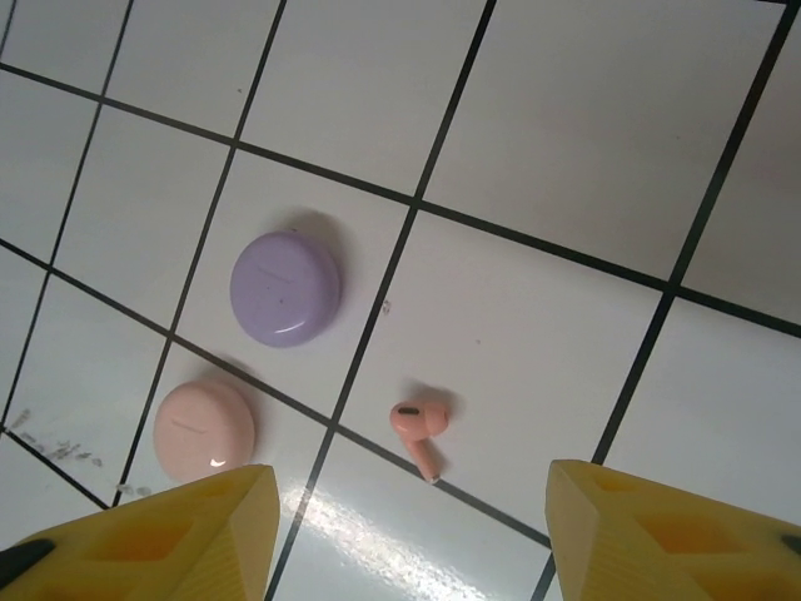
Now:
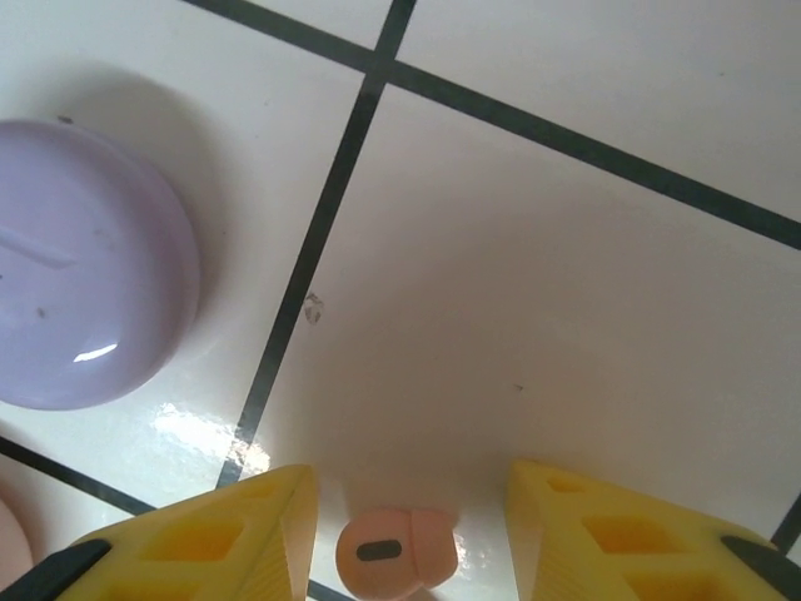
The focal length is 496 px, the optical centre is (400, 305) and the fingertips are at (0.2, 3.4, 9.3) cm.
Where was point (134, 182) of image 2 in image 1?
[317, 251]
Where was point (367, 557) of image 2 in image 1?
[402, 412]
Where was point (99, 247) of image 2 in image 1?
[304, 275]
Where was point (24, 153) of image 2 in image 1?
[282, 242]
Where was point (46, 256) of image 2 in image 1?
[285, 279]
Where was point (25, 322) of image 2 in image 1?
[274, 305]
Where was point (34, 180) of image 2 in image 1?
[284, 251]
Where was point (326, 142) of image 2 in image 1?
[392, 234]
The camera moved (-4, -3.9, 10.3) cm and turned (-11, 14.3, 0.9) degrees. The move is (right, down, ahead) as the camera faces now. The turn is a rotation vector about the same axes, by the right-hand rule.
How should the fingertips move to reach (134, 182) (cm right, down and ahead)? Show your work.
In image 1: (317, 251)
Lens distortion: small, but the shift is too small to rely on once the turn is undone
Depth by eye ≈ 7.9 cm
Right of the camera = (x - centre x) × depth / focal length = (134 - 400) × 7.9 / 496 = -4.2 cm
Down from the camera = (y - centre y) × depth / focal length = (182 - 305) × 7.9 / 496 = -2.0 cm
From the fingertips = (right, down, depth) - fingertips = (-4.2, -2.0, 7.9) - (0.2, 3.4, 9.3) = (-4.4, -5.4, -1.4) cm
If I closed now, would that point be between the fingertips? no
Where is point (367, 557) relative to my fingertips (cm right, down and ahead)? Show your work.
In image 1: (402, 412)
Lens distortion: small
Corrected for the turn = (402, 412) rotated by (11, -14.3, -0.9) degrees = (278, 317)
Parallax in y = 317 - 557 = -240 px
Pixels from centre = 317 - 305 = 12 px
Depth = (focal length × move down - pixels from centre × move ahead) / parallax = (496 × (-3.9) - 12 × 10.3) / (-240) = (-1934.4 - 123.6) / (-240) = -2058 / (-240) = 8.6 cm
Right of the camera = (x - centre x) × depth / focal length = (367 - 400) × 8.6 / 496 = -0.6 cm
Down from the camera = (y - centre y) × depth / focal length = (557 - 305) × 8.6 / 496 = 4.4 cm
From the fingertips = (right, down, depth) - fingertips = (-0.6, 4.4, 8.6) - (0.2, 3.4, 9.3) = (-0.8, 1.0, -0.7) cm
If I closed now, would that point be between the fingertips? yes
